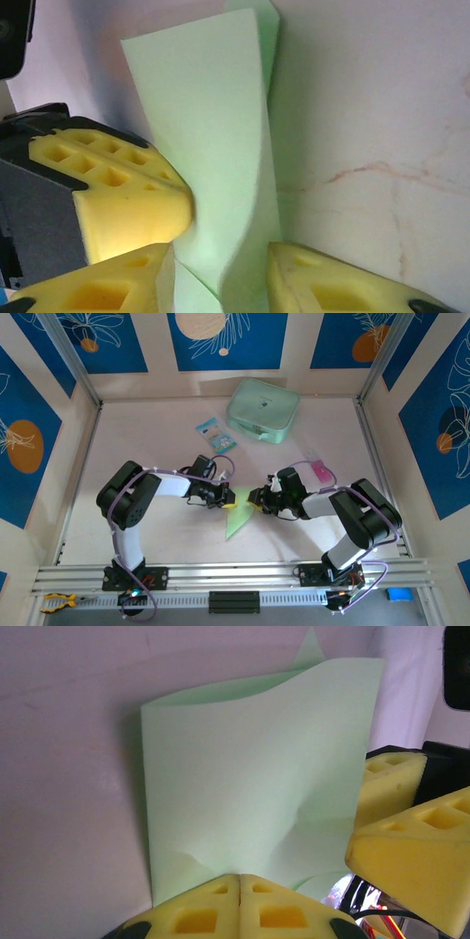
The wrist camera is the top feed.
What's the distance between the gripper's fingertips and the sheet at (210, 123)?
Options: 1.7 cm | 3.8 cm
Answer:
3.8 cm
